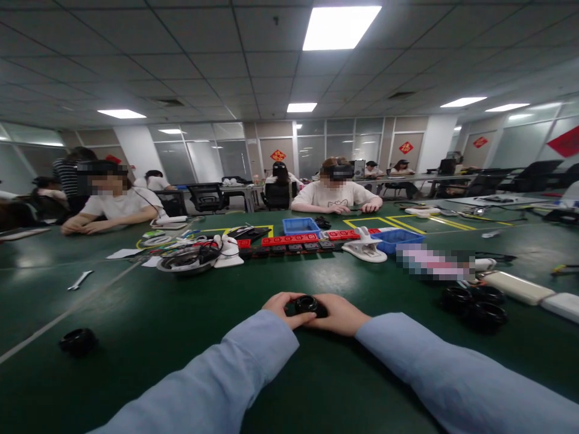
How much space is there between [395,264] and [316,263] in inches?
8.74

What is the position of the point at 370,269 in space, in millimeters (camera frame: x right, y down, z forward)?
(219, 191, 507)

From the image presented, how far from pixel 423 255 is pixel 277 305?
40.9cm

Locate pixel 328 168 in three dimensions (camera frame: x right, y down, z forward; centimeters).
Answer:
(23.7, -39.3, 114.8)

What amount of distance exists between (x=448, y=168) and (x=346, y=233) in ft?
13.965

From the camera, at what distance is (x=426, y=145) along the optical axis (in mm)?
5580

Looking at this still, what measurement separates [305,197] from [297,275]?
0.833 m

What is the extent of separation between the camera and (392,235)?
670mm

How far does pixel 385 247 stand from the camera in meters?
0.579

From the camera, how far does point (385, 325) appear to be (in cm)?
27.7

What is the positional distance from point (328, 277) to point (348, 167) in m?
0.924

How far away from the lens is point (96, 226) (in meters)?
1.048

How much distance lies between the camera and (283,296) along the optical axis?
0.341 meters

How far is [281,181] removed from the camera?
2.360 meters

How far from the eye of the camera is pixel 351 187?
4.193 ft

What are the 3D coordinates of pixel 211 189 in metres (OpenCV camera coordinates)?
(-1.333, -0.622, 3.232)

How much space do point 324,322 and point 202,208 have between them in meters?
2.894

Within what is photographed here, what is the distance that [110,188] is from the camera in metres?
1.123
